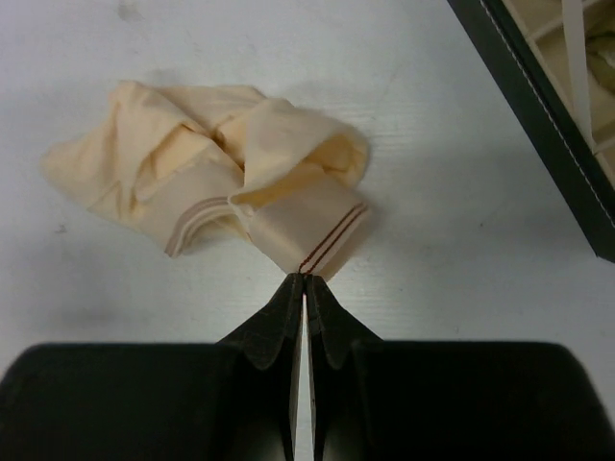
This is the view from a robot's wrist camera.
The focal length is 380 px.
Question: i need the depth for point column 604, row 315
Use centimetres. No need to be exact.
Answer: Looks like 22 cm.

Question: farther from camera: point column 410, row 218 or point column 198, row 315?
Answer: Point column 198, row 315, by depth.

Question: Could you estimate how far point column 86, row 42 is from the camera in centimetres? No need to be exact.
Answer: Close to 27 cm.

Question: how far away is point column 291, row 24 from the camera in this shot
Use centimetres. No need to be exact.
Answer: I'd estimate 23 cm.

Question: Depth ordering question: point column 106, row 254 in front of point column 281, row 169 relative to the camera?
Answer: No

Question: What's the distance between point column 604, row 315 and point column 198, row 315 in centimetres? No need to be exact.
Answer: roughly 26 cm

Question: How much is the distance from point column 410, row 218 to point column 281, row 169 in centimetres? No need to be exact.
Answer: The distance is about 9 cm.

